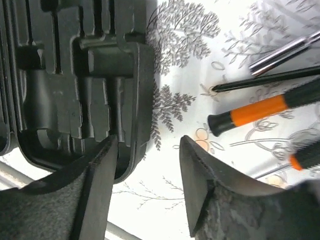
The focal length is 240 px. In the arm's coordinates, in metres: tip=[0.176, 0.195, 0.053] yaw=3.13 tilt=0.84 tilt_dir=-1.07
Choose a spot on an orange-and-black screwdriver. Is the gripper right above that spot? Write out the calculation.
Orange-and-black screwdriver: at (257, 110)
Spot straight below the gripper: (177, 126)
Error right in the image: about 0.059 m
Error up in the image: about 0.020 m
Image right, in the arm's axes = (cos(yaw), sin(yaw)) = (cos(3.13), sin(3.13)) = (-1.000, 0.012)
Image up, in the arm's axes = (-sin(yaw), cos(yaw)) = (-0.012, -1.000)
Move = error right * image right + error up * image up = 0.059 * (-1.000, 0.012) + 0.020 * (-0.012, -1.000) = (-0.059, -0.019) m
New position = tip + move = (0.176, 0.195) + (-0.059, -0.019) = (0.117, 0.176) m
Distance to move = sqrt((-0.059)^2 + (-0.019)^2) = 0.062 m
Lined up (within 0.02 m)? 0.062 >= 0.02, so no
